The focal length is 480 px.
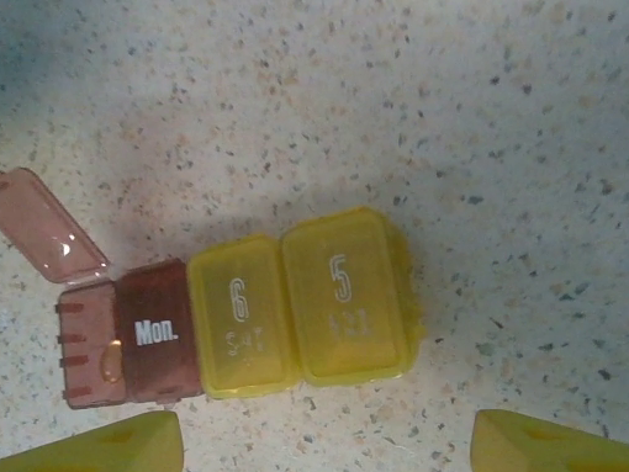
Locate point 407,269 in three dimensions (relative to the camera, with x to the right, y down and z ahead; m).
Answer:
(0.024, 0.009, 0.125)

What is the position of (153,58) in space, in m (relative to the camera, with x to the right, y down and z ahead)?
(-0.059, -0.065, 0.180)

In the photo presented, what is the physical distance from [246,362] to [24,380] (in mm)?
124

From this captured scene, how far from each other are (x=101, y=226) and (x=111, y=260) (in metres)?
0.014

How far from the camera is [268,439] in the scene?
0.480ft

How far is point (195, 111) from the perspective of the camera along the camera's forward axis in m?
0.169

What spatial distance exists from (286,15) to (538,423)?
0.450 ft

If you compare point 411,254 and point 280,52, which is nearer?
point 411,254

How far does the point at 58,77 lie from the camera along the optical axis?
200 mm

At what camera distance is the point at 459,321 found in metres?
0.127

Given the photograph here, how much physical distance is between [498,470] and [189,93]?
14.9cm

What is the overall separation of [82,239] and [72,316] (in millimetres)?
28

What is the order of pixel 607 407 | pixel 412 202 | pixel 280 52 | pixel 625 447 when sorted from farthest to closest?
1. pixel 280 52
2. pixel 412 202
3. pixel 607 407
4. pixel 625 447

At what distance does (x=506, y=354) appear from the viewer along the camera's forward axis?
0.122 m

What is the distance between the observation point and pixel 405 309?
0.114 m

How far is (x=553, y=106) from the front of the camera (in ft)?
0.404

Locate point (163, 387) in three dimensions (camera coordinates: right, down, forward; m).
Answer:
(-0.043, 0.043, 0.136)

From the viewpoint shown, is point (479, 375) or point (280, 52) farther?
point (280, 52)

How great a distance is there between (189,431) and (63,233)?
0.247ft

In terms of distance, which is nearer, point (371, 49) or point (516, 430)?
point (516, 430)

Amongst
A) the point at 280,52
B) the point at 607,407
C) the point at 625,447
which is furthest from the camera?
the point at 280,52

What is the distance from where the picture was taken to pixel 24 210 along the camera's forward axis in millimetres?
137

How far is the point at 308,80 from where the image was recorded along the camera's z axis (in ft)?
0.500
